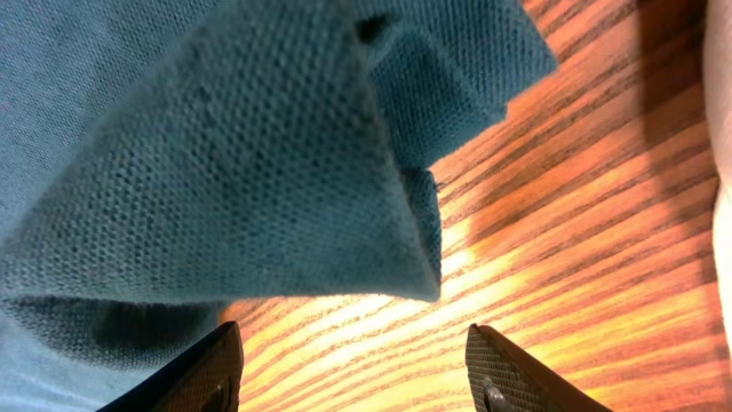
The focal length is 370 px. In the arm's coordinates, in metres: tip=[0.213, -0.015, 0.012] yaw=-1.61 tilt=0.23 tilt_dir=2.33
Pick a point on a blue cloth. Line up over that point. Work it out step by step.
Blue cloth: pixel (227, 129)
Going straight down, the gripper lands at: (375, 273)
Error right in the picture ≈ -0.019 m
Error up in the picture ≈ 0.059 m
Picture right, in the arm's axes = (cos(yaw), sin(yaw)) = (cos(-1.61), sin(-1.61)) = (-0.039, -0.999)
Picture up, in the arm's axes = (-sin(yaw), cos(yaw)) = (0.999, -0.039)
Move = error right × picture right + error up × picture up = -0.019 × (-0.039, -0.999) + 0.059 × (0.999, -0.039) = (0.060, 0.017) m
New position = tip + move = (0.213, -0.015) + (0.060, 0.017) = (0.273, 0.002) m
Length of the move = √(0.060² + 0.017²) = 0.062 m
Lined up before the move (within 0.02 m)? 0.062 ≥ 0.02, so no
